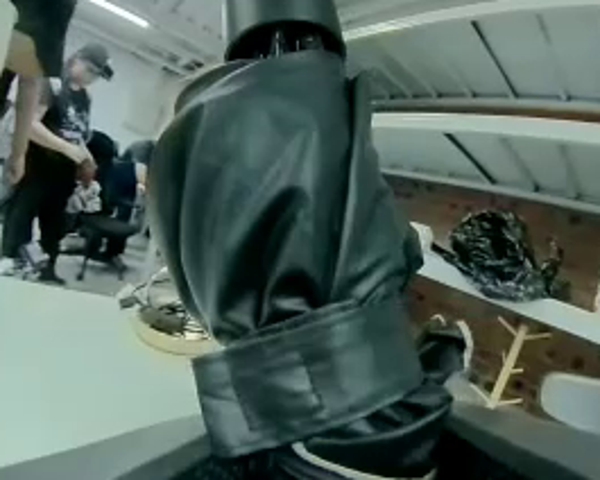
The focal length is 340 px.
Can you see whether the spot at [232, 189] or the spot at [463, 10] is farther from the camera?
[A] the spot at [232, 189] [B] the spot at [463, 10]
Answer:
B
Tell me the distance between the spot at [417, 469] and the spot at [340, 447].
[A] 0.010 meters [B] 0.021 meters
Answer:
B
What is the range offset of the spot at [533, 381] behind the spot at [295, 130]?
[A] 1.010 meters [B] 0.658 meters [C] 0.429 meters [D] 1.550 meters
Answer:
A
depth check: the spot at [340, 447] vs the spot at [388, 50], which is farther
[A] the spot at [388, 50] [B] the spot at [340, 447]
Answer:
A
